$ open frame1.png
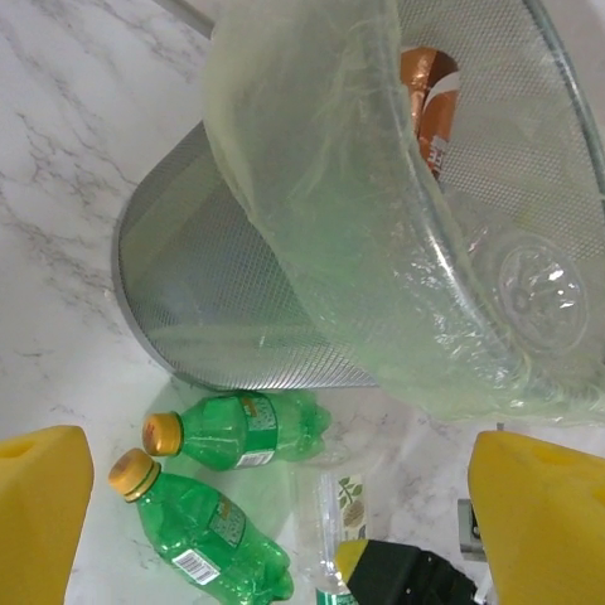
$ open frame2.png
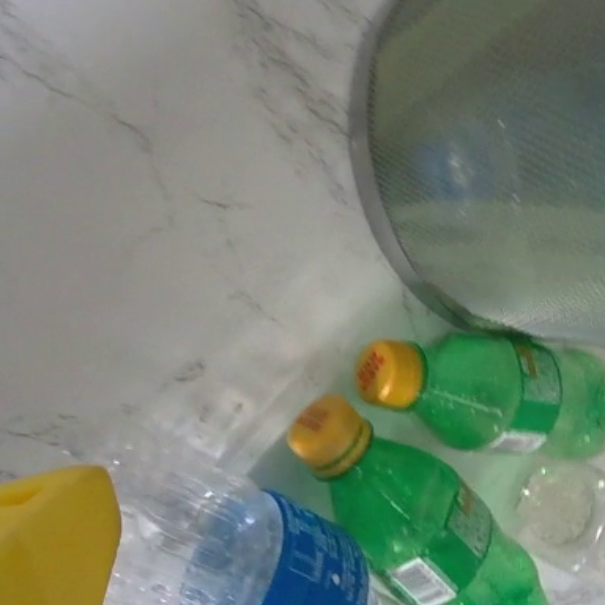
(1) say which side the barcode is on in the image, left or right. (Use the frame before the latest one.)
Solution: left
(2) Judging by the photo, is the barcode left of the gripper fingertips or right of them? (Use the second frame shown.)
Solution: right
